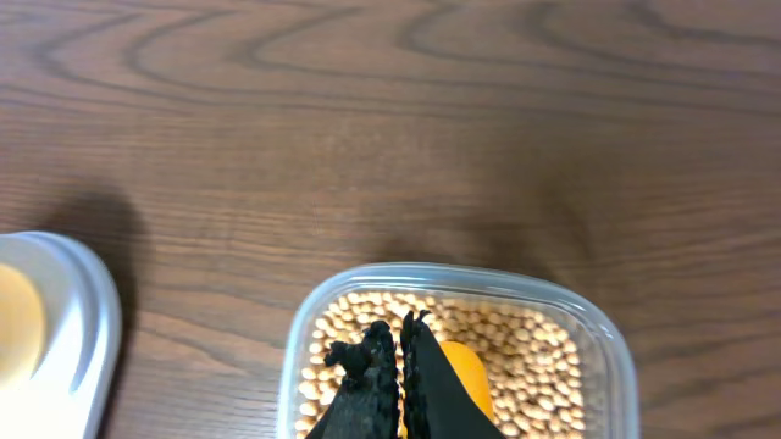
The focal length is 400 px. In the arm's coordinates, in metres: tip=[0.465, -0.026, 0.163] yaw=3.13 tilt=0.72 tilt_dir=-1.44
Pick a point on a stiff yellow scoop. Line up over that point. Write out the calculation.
Stiff yellow scoop: at (22, 322)
Spot straight below the gripper: (420, 344)
Error right in the image ≈ -0.235 m
Error up in the image ≈ 0.010 m
Image right, in the arm's axes = (cos(yaw), sin(yaw)) = (cos(3.13), sin(3.13)) = (-1.000, 0.012)
Image up, in the arm's axes = (-sin(yaw), cos(yaw)) = (-0.012, -1.000)
Move = error right · image right + error up · image up = -0.235 · (-1.000, 0.012) + 0.010 · (-0.012, -1.000) = (0.235, -0.013) m
Target = tip + move = (0.465, -0.026) + (0.235, -0.013) = (0.700, -0.039) m
Length of the move = √(0.235² + (-0.013)²) = 0.235 m
Lined up before moving (within 0.02 m)? 0.235 ≥ 0.02, so no
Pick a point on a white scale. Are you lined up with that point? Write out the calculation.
White scale: at (50, 409)
Spot straight below the gripper: (420, 344)
Error right in the image ≈ -0.233 m
Error up in the image ≈ -0.042 m
Image right, in the arm's axes = (cos(yaw), sin(yaw)) = (cos(3.13), sin(3.13)) = (-1.000, 0.012)
Image up, in the arm's axes = (-sin(yaw), cos(yaw)) = (-0.012, -1.000)
Move = error right · image right + error up · image up = -0.233 · (-1.000, 0.012) + (-0.042) · (-0.012, -1.000) = (0.234, 0.039) m
Target = tip + move = (0.465, -0.026) + (0.234, 0.039) = (0.699, 0.013) m
Length of the move = √(0.234² + 0.039²) = 0.237 m
Lined up (within 0.02 m)? 0.237 ≥ 0.02, so no
